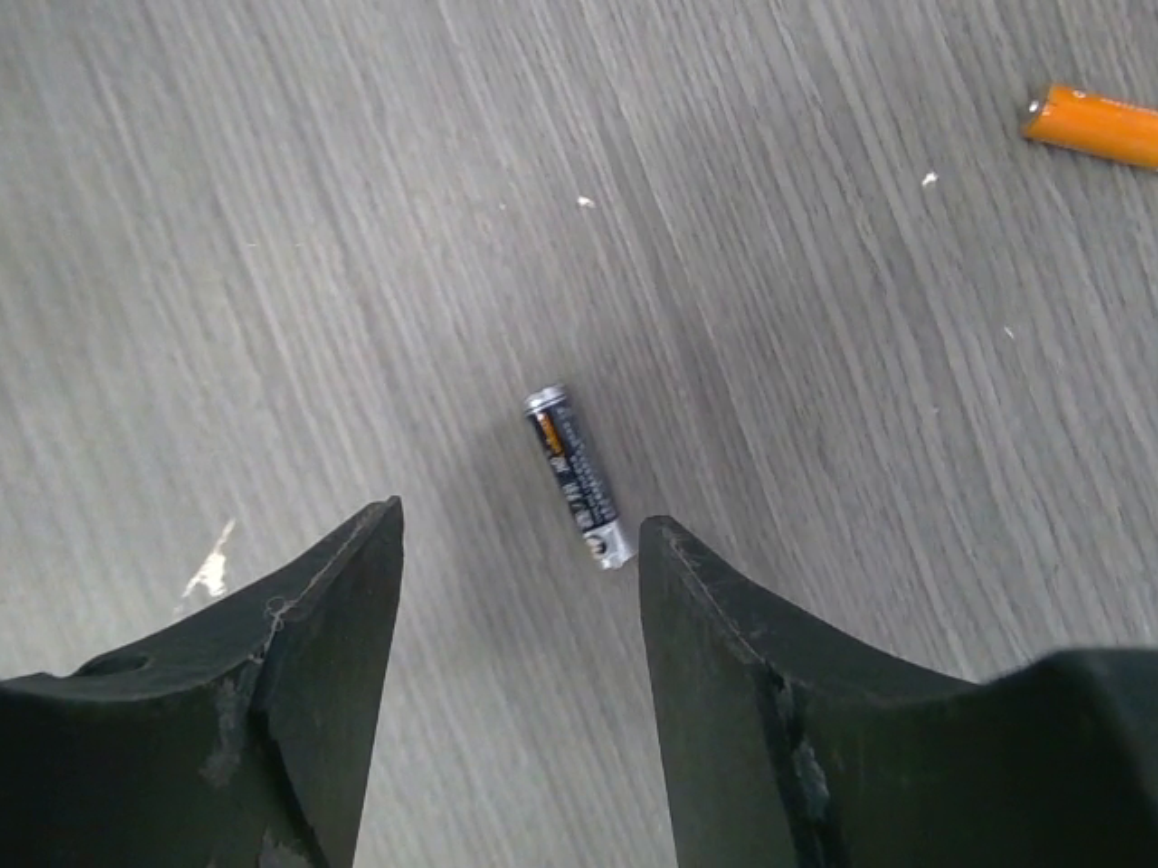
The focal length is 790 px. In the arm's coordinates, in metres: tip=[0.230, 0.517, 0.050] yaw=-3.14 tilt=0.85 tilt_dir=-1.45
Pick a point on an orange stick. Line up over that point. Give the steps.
Orange stick: at (1144, 138)
Where the gripper would land: (537, 504)
Gap right in the picture ≈ 0.119 m
Gap up in the picture ≈ 0.076 m
Picture right, in the arm's axes = (cos(yaw), sin(yaw)) = (cos(-3.14), sin(-3.14)) = (-1.000, -0.002)
Picture up, in the arm's axes = (-sin(yaw), cos(yaw)) = (0.002, -1.000)
Move = gap right × picture right + gap up × picture up = 0.119 × (-1.000, -0.002) + 0.076 × (0.002, -1.000) = (-0.119, -0.076) m
New position = tip + move = (0.230, 0.517) + (-0.119, -0.076) = (0.111, 0.441) m
Distance to move = √((-0.119)² + (-0.076)²) = 0.141 m
Already lined up (within 0.02 m)? 0.141 ≥ 0.02, so no
